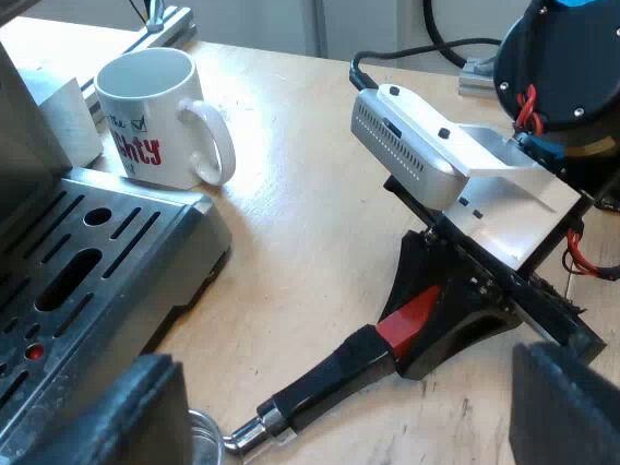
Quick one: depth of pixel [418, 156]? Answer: around 31.1 cm
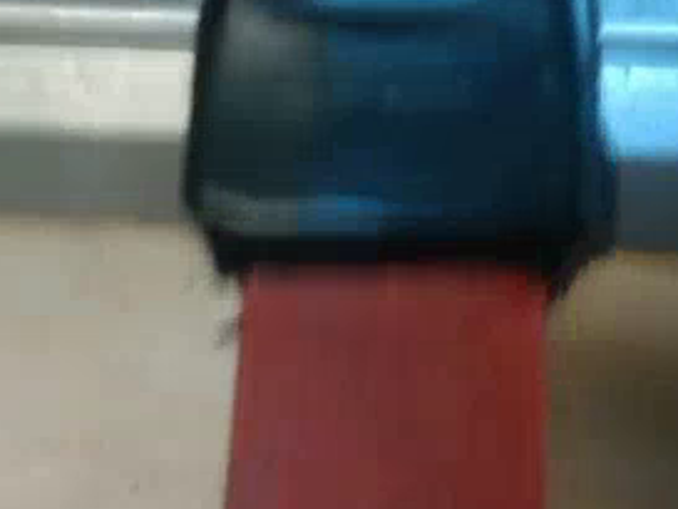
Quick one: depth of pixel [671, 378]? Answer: around 24.4 cm
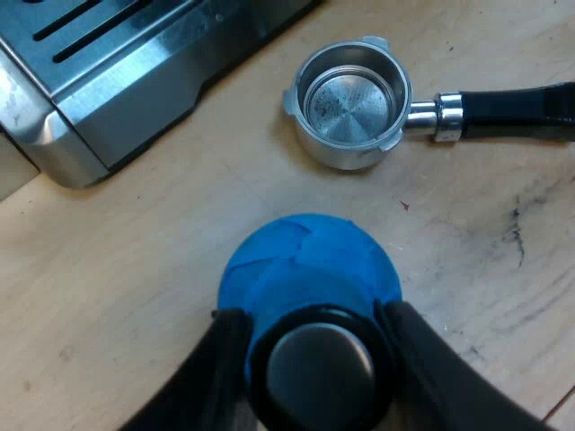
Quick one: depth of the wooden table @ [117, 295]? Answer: around 27.5 cm
